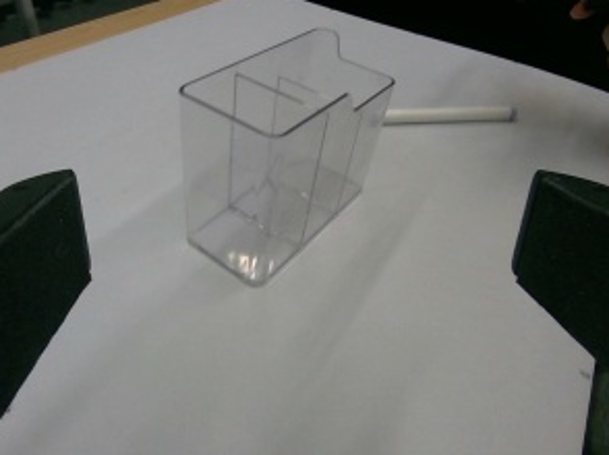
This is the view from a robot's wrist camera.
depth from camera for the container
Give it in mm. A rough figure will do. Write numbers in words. Two hundred fifty-one millimetres.
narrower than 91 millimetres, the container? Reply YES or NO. NO.
